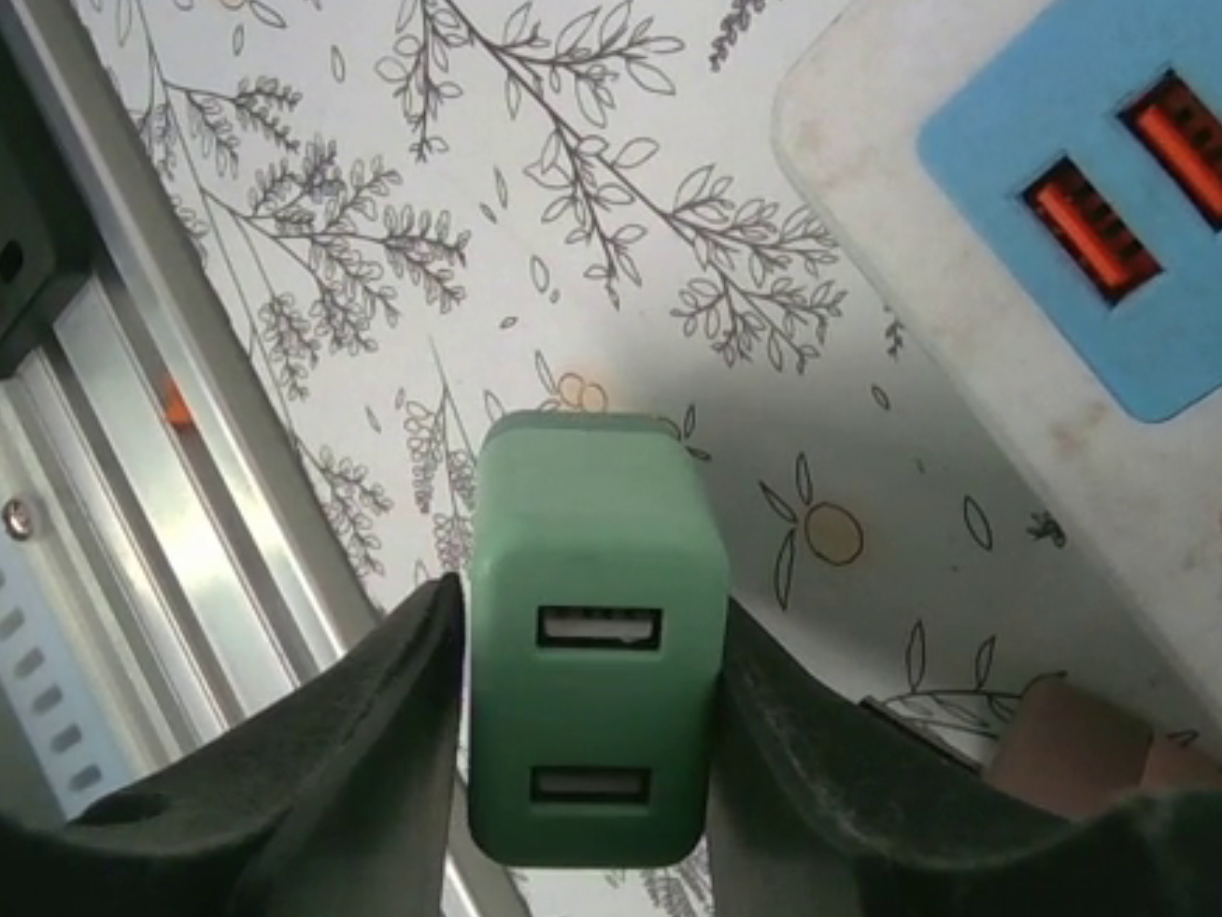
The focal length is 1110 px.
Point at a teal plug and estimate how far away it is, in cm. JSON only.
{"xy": [598, 559], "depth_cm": 10.8}
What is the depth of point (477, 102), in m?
0.16
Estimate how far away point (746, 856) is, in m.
0.10
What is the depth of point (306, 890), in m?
0.07
